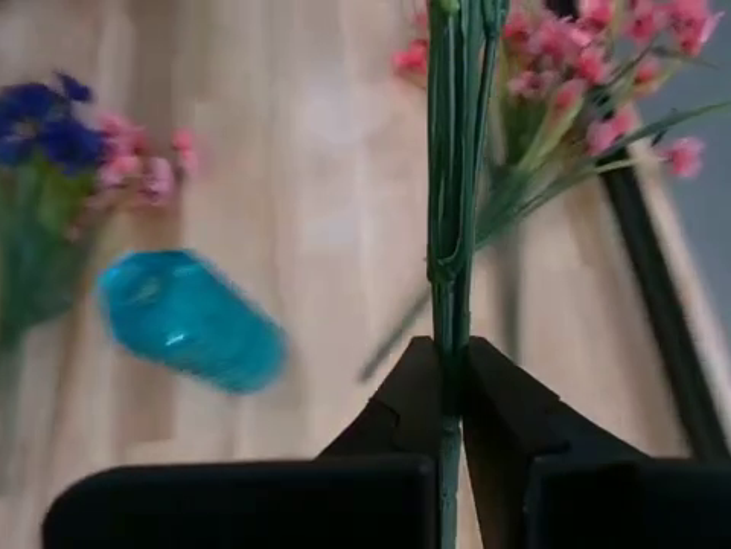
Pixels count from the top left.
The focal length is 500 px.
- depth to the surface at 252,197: 15.4 in
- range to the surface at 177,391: 13.5 in
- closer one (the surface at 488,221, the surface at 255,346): the surface at 255,346
